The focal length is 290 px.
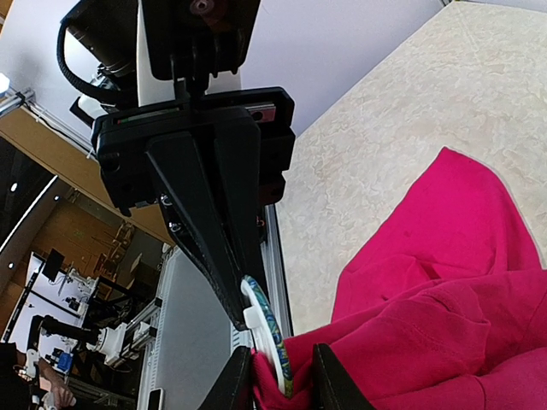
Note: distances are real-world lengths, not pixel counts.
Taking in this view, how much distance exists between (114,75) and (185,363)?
1.971 feet

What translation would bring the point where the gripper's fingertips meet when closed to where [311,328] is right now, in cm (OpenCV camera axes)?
(4.9, 12.0, 29.0)

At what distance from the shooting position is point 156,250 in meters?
3.973

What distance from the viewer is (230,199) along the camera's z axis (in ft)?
0.350

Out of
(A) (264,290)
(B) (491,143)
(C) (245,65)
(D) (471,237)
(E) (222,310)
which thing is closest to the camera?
(A) (264,290)

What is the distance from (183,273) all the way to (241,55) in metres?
0.835

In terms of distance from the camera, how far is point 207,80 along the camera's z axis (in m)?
0.120

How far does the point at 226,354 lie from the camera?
0.480 metres

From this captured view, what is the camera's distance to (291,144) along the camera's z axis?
0.156m

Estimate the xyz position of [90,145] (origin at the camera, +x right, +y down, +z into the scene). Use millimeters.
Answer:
(-545, -176, 724)

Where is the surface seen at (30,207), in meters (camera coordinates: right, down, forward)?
(-4.091, 0.024, 3.658)

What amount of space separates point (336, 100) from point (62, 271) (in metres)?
3.432

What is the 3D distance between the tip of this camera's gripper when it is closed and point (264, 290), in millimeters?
24

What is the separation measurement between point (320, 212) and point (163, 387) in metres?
0.551

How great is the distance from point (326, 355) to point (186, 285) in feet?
2.507

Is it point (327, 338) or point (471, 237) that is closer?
point (327, 338)

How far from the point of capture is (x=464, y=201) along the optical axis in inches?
11.81

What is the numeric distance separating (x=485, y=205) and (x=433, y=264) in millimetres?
92

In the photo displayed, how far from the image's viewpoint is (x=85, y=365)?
2.513m

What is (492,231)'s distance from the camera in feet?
0.814

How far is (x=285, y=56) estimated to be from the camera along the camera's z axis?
0.666m

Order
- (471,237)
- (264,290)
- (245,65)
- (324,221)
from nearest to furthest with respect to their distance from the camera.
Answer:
(264,290), (471,237), (324,221), (245,65)

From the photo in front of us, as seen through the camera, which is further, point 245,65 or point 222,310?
point 245,65

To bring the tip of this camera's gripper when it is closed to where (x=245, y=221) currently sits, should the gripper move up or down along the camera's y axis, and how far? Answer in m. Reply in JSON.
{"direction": "up", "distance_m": 0.047}

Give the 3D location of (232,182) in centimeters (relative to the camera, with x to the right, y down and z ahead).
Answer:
(-1.6, -0.9, 11.0)

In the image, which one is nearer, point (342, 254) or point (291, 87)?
point (342, 254)

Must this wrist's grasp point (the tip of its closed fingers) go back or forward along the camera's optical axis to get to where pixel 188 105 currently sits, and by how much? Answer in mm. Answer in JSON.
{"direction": "forward", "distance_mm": 31}
